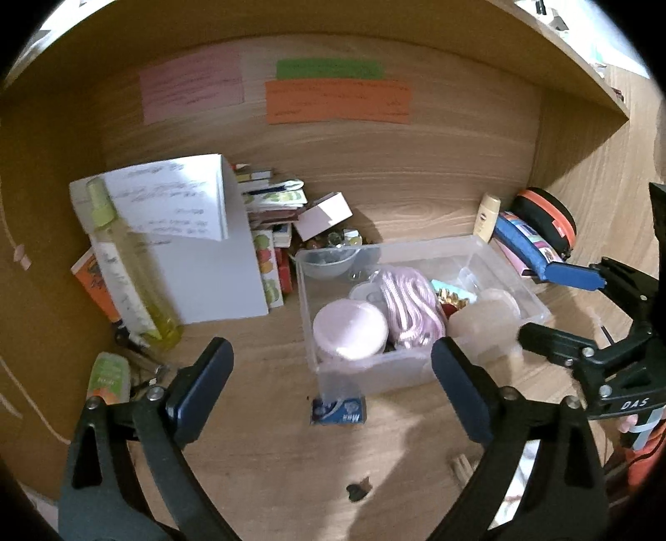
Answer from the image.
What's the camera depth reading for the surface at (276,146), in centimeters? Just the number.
31.7
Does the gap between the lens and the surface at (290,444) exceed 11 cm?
yes
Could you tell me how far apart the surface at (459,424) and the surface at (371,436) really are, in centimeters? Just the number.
9.1
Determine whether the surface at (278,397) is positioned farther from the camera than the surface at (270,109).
no
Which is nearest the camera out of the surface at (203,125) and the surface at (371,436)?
surface at (371,436)
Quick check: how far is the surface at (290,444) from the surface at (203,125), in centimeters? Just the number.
38.6
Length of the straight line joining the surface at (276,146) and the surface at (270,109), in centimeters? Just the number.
5.4
